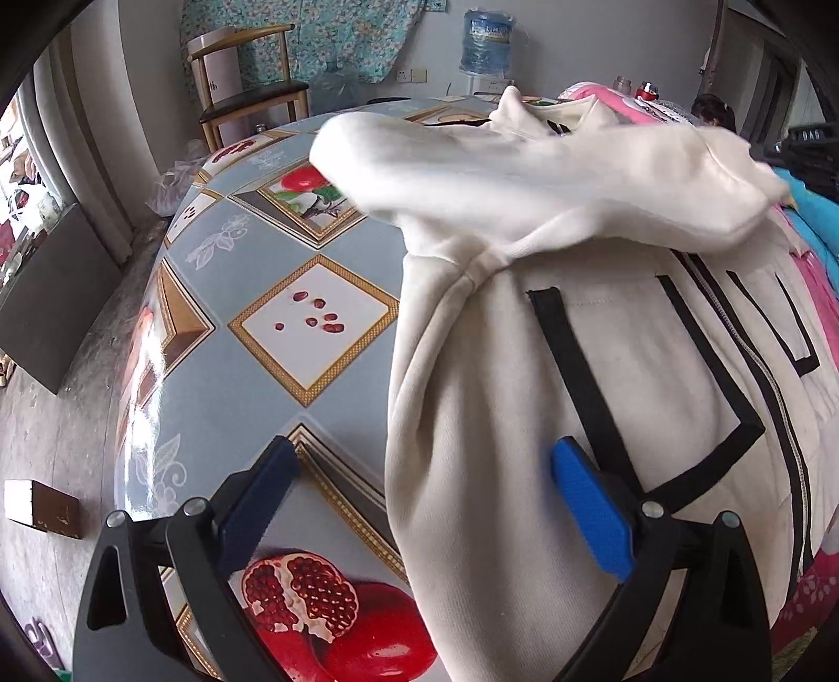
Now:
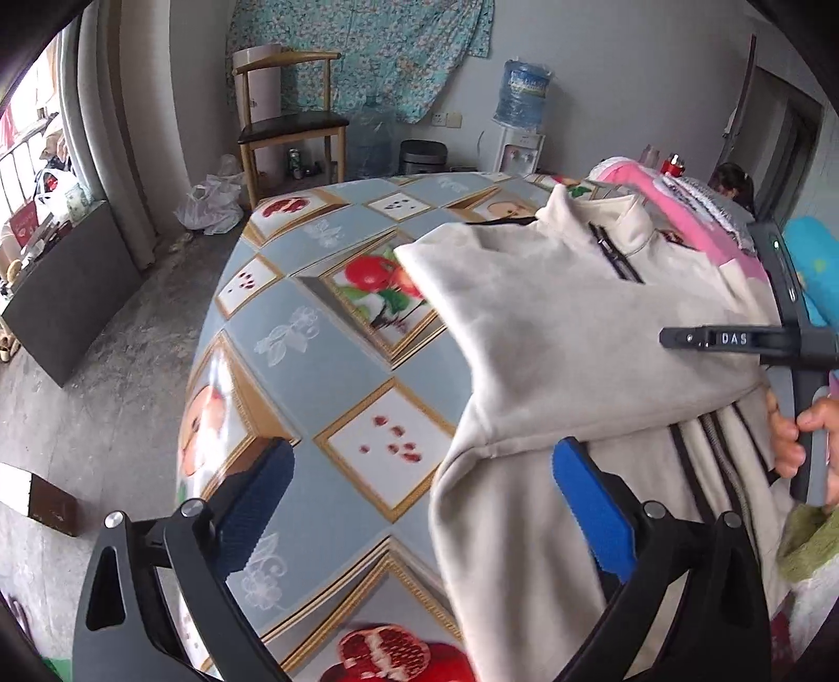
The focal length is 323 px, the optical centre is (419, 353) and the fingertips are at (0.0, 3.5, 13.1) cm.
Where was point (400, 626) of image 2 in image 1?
[317, 555]
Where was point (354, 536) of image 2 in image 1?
[261, 427]
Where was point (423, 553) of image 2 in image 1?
[340, 445]
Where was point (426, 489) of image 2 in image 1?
[347, 363]
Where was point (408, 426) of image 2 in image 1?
[330, 297]
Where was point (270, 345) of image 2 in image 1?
[199, 253]
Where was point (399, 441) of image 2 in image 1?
[319, 313]
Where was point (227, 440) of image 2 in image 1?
[150, 346]
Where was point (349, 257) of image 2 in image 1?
[288, 171]
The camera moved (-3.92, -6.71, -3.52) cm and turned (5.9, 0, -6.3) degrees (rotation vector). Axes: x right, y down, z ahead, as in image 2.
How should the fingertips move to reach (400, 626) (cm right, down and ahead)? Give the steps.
Same point in image 1: (317, 555)
Lens distortion: too large to triangulate
Estimated depth ≈ 13.1 cm
Right of the camera ≈ -1.1 cm
Down from the camera ≈ 15.2 cm
Offset = (right, down, depth) - fingertips = (-1.1, 15.2, 13.1) - (0.0, 3.5, 13.1) = (-1.1, 11.7, 0.0) cm
Between the fingers? no
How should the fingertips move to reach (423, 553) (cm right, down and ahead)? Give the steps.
Same point in image 1: (340, 445)
Lens distortion: noticeable, but triangulation still works here
Without the rotation = (340, 445) rotated by (-5.9, 0, 6.3) degrees = (325, 472)
Parallax in x = 325 - 423 = -98 px
Pixels from centre = 325 - 419 = -94 px
Depth = (focal length * move right - pixels from centre * move ahead) / parallax = (323 * (-3.92) - (-94) * (-3.52)) / (-98) = (-1266.16 - 330.88) / (-98) = -1597.04 / (-98) = 16.3 cm
Right of the camera ≈ 0.2 cm
Down from the camera ≈ 11.7 cm
Offset = (right, down, depth) - fingertips = (0.2, 11.7, 16.3) - (0.0, 3.5, 13.1) = (0.2, 8.2, 3.2) cm
Between the fingers? no
